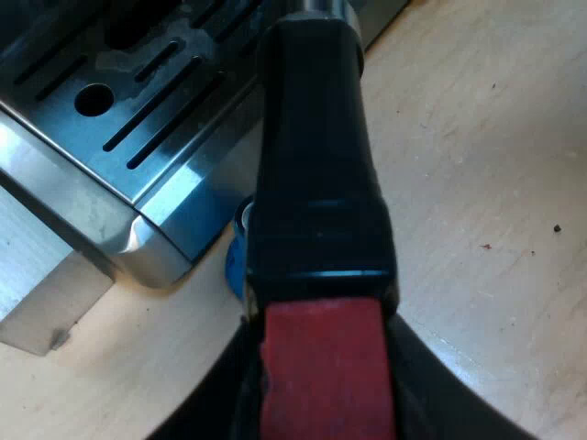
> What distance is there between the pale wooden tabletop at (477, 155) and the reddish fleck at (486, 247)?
Around 5.5 cm
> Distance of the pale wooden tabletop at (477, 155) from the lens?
Around 31.5 cm
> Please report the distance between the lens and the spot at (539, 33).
Around 34.5 cm
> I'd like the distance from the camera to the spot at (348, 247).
Around 9.3 cm
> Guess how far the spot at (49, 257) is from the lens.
Around 24.8 cm
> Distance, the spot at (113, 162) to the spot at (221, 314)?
Around 9.2 cm
